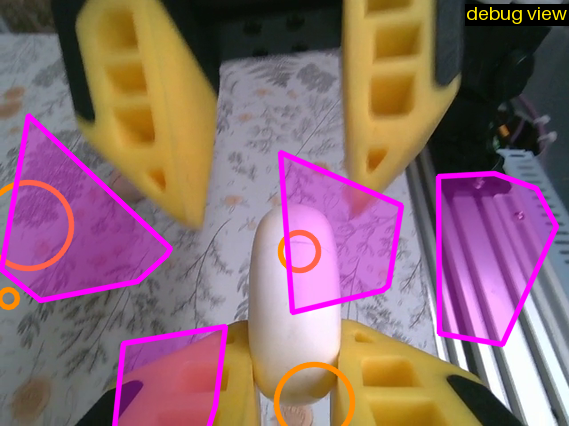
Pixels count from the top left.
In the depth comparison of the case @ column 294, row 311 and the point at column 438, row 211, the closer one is the case @ column 294, row 311.
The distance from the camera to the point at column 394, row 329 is 11.2 inches.
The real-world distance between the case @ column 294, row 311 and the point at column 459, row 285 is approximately 11.4 inches.
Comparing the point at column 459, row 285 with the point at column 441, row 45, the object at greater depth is the point at column 459, row 285.
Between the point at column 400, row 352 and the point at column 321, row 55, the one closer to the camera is the point at column 400, row 352.
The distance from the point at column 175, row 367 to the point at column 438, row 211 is 13.5 inches.
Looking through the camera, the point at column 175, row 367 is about 2.6 inches away.
